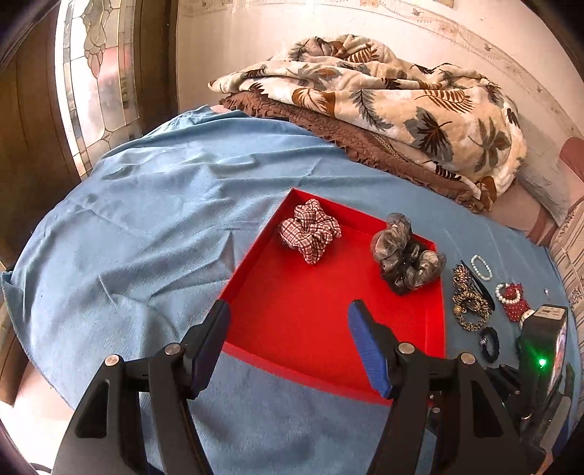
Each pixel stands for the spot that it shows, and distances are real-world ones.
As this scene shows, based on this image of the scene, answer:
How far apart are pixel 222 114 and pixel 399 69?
539 mm

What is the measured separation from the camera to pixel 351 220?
31.4 centimetres

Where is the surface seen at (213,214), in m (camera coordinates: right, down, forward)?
(-0.110, -0.044, 0.309)

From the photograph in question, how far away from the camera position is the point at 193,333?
0.079m

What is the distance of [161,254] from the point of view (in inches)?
9.45

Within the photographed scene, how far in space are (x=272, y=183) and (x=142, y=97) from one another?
855 mm

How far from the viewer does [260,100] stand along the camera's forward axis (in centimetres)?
55.8

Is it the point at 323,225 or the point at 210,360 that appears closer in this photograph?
the point at 210,360

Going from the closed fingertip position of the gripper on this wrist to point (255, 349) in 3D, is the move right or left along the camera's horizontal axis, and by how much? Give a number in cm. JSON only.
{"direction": "left", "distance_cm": 3.2}

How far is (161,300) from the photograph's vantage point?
0.680 feet

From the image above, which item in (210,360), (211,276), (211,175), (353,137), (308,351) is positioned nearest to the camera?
(210,360)

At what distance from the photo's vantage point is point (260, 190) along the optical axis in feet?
1.178

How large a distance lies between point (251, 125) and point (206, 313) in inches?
18.62

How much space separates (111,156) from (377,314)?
0.642m

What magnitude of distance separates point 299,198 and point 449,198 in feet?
1.475

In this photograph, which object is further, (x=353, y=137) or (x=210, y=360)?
(x=353, y=137)

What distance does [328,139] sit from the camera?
51.0cm

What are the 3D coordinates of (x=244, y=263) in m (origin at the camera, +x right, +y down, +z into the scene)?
(-0.048, 0.019, 0.228)

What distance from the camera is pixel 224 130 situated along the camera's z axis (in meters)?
0.493

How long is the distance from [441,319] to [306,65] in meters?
0.670

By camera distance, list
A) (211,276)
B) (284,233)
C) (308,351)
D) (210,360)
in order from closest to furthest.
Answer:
(210,360), (308,351), (211,276), (284,233)

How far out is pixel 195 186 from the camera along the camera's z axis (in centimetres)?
34.0

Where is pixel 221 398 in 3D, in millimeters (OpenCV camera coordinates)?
(-59, 132, 154)

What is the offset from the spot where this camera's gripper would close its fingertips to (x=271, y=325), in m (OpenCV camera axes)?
(-0.019, 0.044, 0.080)

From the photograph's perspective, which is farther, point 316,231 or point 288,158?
point 288,158

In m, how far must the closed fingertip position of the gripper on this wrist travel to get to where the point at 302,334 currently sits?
0.095

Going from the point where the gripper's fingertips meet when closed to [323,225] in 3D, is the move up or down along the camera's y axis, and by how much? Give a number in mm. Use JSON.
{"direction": "up", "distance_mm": 60}
